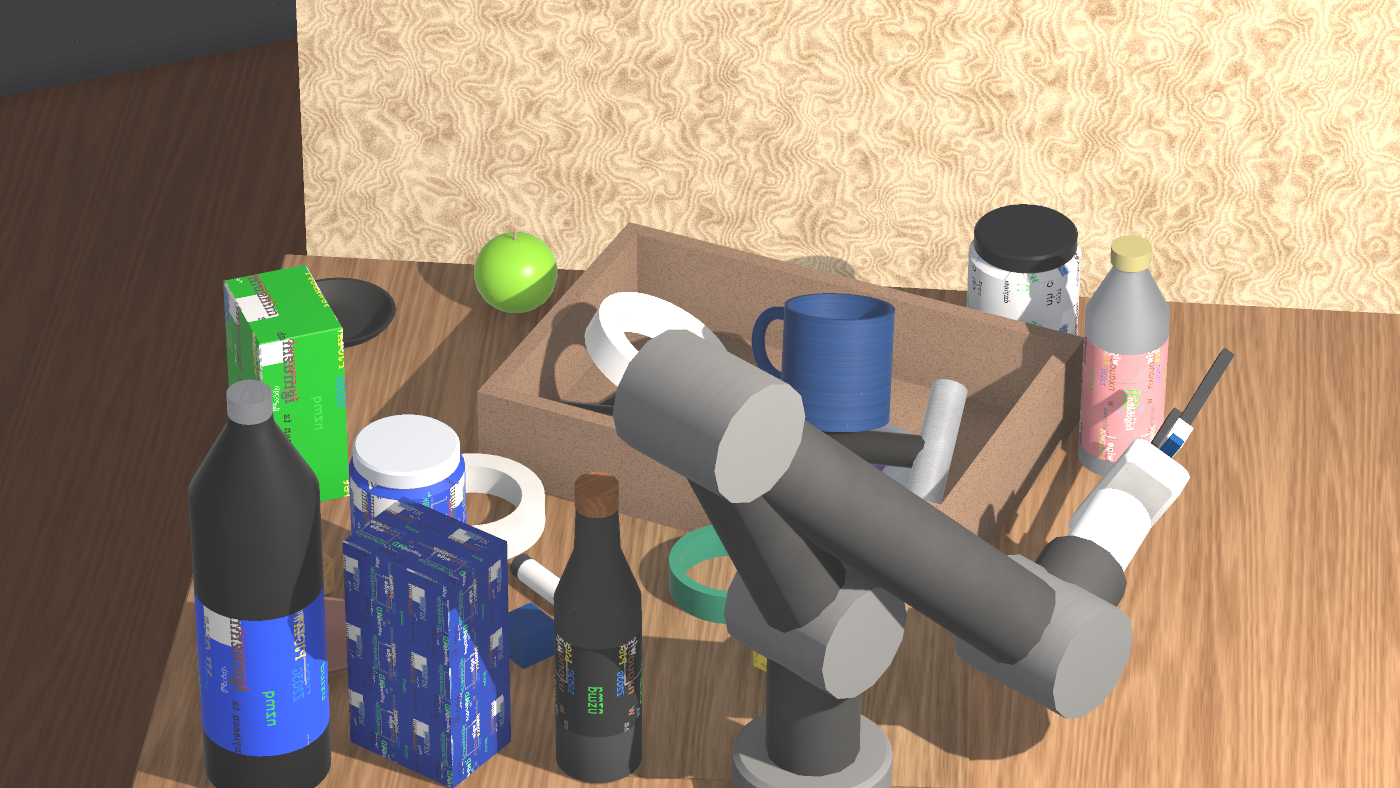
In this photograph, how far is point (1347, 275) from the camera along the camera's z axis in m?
4.442

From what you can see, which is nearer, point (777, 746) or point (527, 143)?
point (777, 746)

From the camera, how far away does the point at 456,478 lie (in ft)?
12.689

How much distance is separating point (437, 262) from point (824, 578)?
798 mm

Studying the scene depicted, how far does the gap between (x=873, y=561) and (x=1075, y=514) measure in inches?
12.28

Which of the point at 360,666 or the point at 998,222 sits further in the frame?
the point at 998,222

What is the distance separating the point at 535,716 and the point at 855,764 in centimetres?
24.6

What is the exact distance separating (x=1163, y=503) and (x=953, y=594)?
0.237m

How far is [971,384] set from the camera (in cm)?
415.2

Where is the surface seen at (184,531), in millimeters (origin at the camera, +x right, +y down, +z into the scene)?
(-530, 141, 5609)

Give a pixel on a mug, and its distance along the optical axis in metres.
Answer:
[834,357], 3.999 metres

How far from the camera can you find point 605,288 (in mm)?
4184

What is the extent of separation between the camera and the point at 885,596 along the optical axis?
11.987 feet

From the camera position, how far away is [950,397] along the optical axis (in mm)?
4012

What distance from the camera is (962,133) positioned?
4.400 m

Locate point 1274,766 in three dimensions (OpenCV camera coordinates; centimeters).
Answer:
(39.9, 25.9, 379.1)

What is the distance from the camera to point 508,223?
14.726ft

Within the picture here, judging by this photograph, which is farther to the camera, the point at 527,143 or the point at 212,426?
the point at 212,426
